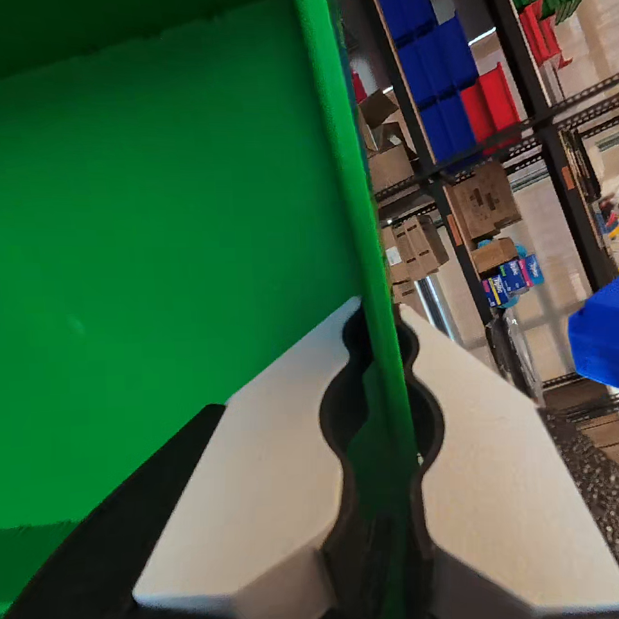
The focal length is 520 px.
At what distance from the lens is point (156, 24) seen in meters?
0.183

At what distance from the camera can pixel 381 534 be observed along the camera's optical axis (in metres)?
0.139

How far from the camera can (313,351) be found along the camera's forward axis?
0.362ft

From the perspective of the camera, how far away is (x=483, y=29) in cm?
275.6

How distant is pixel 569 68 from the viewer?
2602 mm

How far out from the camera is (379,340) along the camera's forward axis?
0.109m

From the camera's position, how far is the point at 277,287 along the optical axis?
193 millimetres

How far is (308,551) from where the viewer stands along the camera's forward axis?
6.7cm

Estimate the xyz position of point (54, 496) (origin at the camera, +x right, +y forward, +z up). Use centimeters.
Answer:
(-10.7, 23.4, -8.3)

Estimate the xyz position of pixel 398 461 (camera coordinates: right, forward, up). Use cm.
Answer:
(2.1, 11.4, -3.6)

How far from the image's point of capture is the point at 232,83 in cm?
18.4
